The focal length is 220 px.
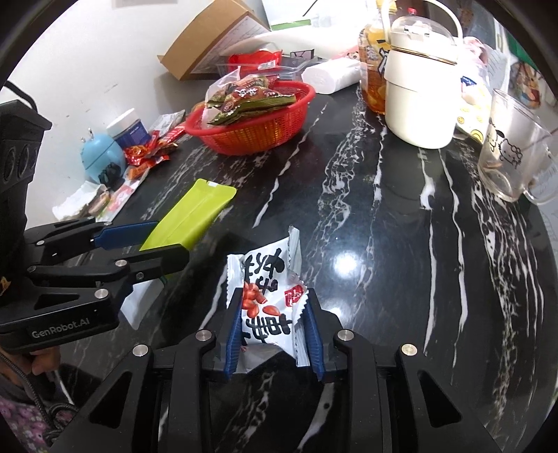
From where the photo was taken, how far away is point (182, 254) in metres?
0.129

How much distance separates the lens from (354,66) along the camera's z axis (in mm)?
324

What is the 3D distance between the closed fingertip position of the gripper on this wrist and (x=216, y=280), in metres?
0.057

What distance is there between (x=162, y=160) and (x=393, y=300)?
36.6 centimetres

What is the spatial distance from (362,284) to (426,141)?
192 mm

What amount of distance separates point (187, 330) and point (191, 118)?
0.257 metres

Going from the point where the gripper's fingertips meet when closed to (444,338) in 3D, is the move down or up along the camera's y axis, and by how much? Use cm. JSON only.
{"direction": "down", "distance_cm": 2.9}

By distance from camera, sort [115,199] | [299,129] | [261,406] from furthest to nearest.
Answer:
[115,199], [299,129], [261,406]

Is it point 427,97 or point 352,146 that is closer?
point 427,97

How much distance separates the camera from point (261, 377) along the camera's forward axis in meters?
0.114

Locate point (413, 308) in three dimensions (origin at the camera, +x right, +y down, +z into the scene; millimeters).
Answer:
(92, 46, 115)

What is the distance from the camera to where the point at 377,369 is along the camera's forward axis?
61mm

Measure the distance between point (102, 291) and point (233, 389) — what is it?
3.84 inches

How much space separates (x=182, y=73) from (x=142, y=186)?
0.307 metres

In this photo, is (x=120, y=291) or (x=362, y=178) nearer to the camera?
(x=120, y=291)

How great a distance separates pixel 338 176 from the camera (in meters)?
0.200

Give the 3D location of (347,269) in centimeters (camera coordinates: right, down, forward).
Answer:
(5.1, 2.2, 14.4)

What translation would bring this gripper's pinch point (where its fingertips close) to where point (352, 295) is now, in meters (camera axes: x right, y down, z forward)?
(0.050, 0.001, 0.003)

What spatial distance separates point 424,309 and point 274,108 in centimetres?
21.2

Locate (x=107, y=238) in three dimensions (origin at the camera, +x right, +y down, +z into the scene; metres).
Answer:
(-0.126, 0.000, 0.125)

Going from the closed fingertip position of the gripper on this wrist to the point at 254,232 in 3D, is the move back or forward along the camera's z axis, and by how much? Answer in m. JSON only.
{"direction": "forward", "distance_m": 0.052}

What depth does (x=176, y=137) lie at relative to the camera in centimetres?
36.8

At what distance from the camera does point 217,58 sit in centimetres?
38.4

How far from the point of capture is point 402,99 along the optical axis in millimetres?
167

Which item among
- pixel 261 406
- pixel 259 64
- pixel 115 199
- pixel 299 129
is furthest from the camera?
pixel 259 64

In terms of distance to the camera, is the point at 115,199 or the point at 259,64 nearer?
the point at 115,199

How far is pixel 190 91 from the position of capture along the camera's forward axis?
0.509 meters
